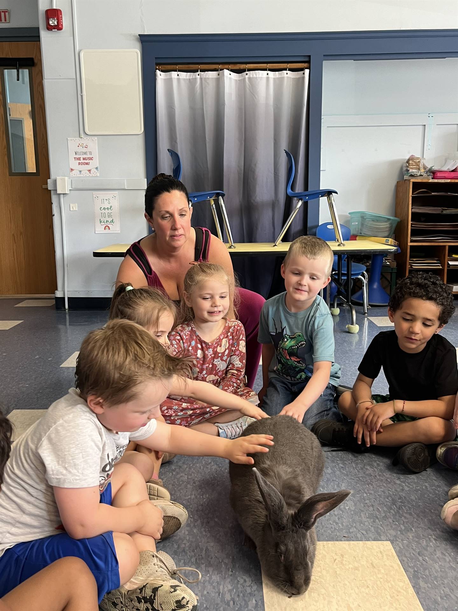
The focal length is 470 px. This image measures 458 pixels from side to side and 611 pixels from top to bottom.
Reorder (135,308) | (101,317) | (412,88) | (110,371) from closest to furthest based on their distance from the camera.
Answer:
(110,371) → (135,308) → (101,317) → (412,88)

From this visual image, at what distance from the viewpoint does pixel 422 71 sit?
4348 mm

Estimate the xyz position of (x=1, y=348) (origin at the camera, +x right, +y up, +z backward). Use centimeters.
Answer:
(-133, -25, -273)

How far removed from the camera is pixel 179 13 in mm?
3527

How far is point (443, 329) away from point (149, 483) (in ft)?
7.87

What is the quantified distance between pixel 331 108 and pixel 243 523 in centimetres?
425

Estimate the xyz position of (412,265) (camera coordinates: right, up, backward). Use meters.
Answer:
(1.56, 0.34, -3.98)

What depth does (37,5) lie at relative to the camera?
152 inches

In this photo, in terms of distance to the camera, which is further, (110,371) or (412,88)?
(412,88)

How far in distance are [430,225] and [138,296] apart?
337cm

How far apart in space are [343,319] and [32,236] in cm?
284

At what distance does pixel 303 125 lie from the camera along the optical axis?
12.1 ft

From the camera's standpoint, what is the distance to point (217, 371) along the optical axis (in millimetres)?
1637

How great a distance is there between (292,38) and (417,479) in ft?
11.1

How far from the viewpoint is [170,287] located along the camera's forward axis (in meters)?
1.88

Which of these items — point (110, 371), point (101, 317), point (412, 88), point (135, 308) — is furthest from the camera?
point (412, 88)

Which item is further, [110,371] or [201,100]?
[201,100]

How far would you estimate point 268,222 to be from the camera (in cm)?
385

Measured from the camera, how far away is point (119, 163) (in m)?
3.71

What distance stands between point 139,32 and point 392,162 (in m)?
2.53

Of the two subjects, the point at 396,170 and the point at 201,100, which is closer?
the point at 201,100

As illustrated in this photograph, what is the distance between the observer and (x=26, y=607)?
26.9 inches

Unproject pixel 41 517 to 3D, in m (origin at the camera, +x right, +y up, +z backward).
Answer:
(-0.32, -0.37, -0.81)
